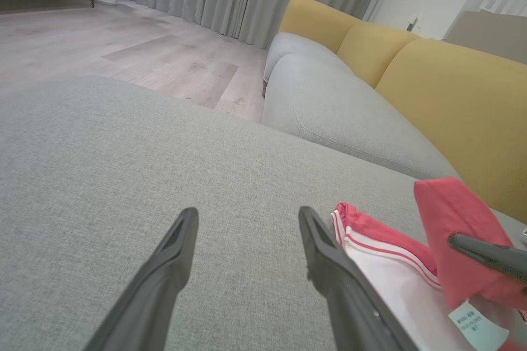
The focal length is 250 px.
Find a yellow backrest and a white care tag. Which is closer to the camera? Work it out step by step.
Yellow backrest: pixel (492, 108), depth: about 74.1 cm
White care tag: pixel (483, 333), depth: about 17.1 cm
Depths: 17.1 < 74.1
Closer to the camera: white care tag
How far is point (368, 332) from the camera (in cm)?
5.9
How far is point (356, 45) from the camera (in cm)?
203.2
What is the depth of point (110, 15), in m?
2.292
